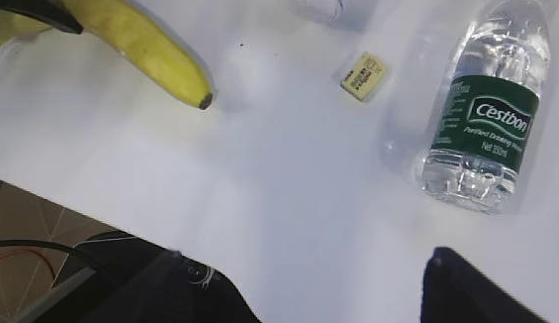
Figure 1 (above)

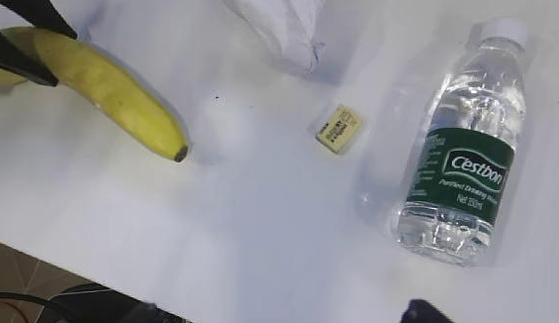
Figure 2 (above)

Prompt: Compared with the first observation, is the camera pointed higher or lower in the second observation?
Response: higher

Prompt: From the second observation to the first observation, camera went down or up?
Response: down

